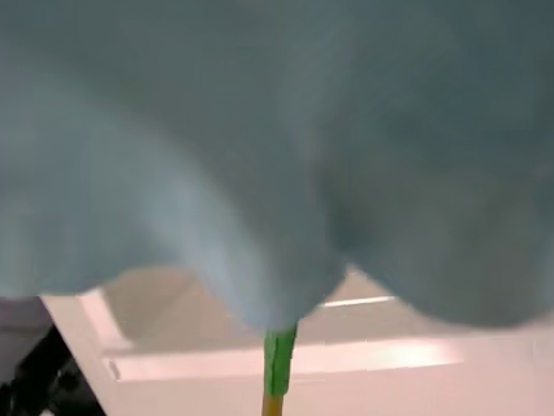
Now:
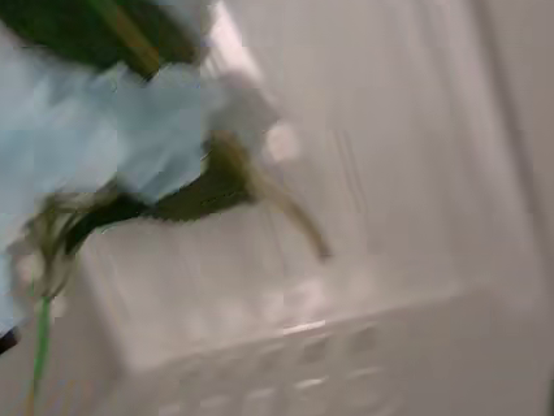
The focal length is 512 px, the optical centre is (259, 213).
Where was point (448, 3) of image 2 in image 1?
out of view
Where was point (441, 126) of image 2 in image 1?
out of view
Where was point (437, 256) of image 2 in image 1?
out of view
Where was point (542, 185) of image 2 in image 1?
out of view
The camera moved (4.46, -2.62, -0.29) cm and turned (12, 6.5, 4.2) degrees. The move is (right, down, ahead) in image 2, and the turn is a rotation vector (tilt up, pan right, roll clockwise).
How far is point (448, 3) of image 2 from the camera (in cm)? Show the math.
In image 1: out of view, so can't triangulate
Depth ≈ 24.8 cm
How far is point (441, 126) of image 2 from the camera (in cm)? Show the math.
In image 1: out of view, so can't triangulate
Depth ≈ 25.9 cm
